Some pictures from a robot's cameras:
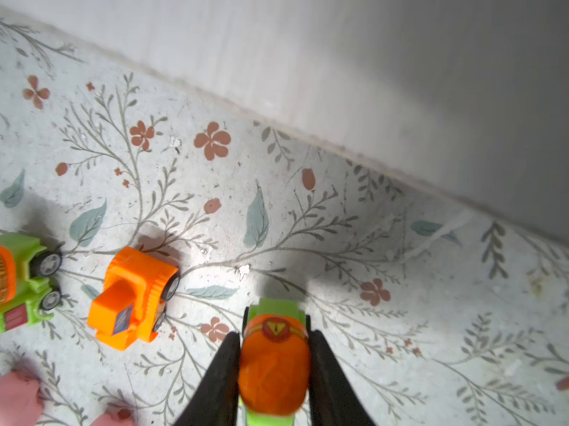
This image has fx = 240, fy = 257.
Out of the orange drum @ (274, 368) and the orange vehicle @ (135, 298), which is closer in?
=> the orange drum
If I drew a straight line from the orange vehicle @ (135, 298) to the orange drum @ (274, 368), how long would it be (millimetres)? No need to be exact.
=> ~72 mm
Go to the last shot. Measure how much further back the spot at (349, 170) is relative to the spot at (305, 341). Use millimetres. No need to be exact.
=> ~26 mm
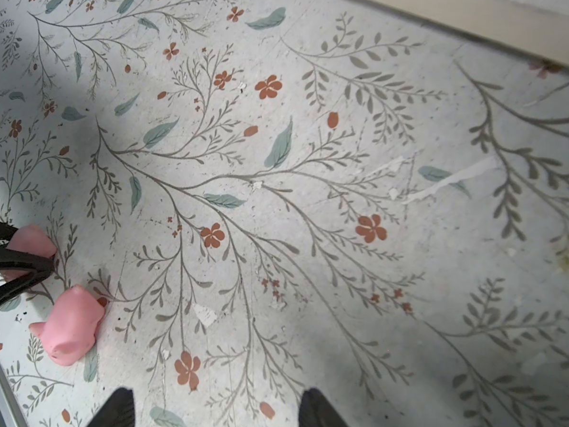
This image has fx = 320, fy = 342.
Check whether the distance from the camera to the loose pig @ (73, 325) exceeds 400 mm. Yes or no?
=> no
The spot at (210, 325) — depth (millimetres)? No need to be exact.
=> ~178 mm
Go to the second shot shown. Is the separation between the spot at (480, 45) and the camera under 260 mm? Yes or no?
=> yes
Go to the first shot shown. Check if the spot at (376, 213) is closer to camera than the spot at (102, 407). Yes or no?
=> yes
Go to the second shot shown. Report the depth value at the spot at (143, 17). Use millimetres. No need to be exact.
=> ~259 mm
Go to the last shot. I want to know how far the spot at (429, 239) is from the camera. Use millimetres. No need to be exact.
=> ~167 mm
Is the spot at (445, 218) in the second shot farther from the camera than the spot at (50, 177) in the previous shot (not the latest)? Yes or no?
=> yes
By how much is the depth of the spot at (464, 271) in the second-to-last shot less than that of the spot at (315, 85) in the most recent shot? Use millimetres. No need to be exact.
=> 87 mm
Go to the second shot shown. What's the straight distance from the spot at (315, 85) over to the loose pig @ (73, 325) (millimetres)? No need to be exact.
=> ~201 mm
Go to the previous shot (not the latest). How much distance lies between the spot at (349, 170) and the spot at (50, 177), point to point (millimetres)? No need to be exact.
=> ~155 mm
